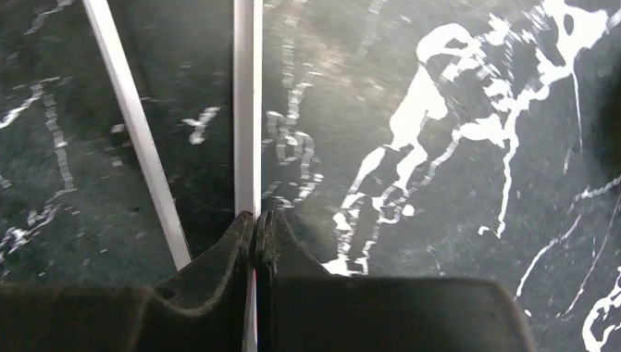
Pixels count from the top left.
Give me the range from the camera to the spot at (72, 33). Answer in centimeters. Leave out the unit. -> 13.6
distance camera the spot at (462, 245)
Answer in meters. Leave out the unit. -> 0.179
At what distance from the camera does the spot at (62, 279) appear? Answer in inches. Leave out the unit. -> 6.2
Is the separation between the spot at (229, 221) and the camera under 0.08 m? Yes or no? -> no
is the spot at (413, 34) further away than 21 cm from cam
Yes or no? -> no
